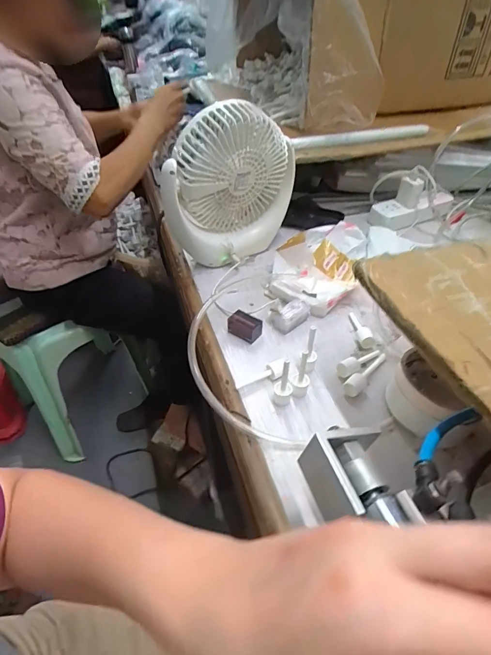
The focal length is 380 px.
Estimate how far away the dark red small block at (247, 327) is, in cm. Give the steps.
Endpoints: (227, 318), (260, 335)
Real size ~ 4.7 cm
Size in the image = sqrt((260 - 227)**2 + (335 - 318)**2) = 37 px
Distance = focal length * real size / size in the image = 380 * 4.7 / 37 = 48.3 cm
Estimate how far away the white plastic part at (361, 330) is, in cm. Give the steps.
Endpoints: (352, 312), (365, 350)
Real size ~ 5.1 cm
Size in the image = sqrt((365 - 352)**2 + (350 - 312)**2) = 40 px
Distance = focal length * real size / size in the image = 380 * 5.1 / 40 = 48.4 cm
